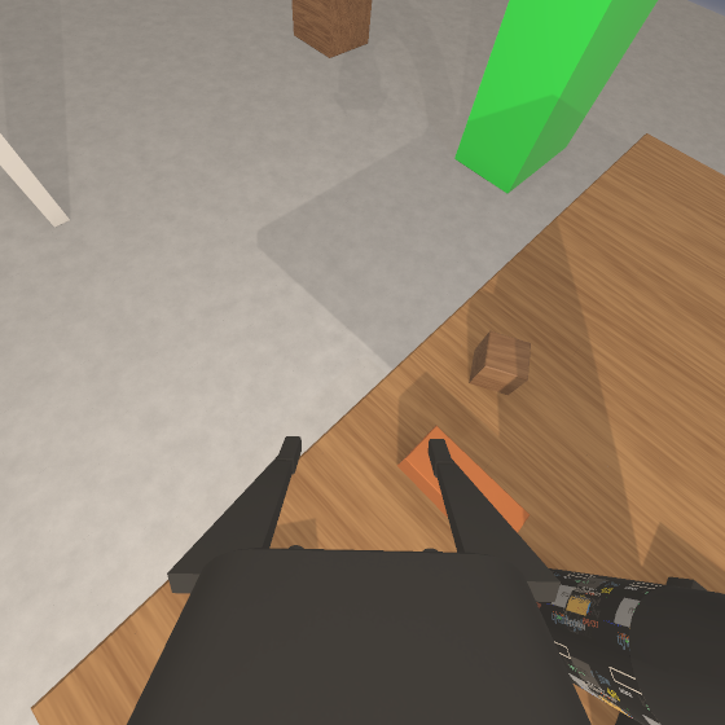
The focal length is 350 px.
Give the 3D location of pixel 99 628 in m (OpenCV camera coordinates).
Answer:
(-0.569, 0.575, 0.758)

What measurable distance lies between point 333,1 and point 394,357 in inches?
72.74

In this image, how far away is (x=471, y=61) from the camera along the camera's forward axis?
2041 mm

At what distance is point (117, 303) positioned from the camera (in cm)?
111.1

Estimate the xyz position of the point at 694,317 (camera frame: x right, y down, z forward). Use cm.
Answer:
(39.0, -5.3, 41.2)

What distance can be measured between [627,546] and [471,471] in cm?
15.3

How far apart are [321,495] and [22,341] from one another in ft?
4.018

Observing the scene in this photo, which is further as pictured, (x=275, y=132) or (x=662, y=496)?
(x=275, y=132)

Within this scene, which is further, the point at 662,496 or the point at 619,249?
the point at 619,249

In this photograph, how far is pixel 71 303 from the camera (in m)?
1.096

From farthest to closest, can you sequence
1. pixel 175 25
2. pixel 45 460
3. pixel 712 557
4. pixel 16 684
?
1. pixel 175 25
2. pixel 45 460
3. pixel 16 684
4. pixel 712 557

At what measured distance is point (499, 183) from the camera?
1533 millimetres

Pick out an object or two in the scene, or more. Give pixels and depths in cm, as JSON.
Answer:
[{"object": "bottle", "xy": [642, 646], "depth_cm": 15.3}, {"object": "cube", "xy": [500, 363], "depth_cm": 31.2}]

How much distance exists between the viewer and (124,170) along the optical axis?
137.5 centimetres

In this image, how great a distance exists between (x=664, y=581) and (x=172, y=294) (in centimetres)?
128.5

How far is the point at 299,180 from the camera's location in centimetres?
144.7

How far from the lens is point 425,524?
0.932 feet

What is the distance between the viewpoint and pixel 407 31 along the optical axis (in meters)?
2.125
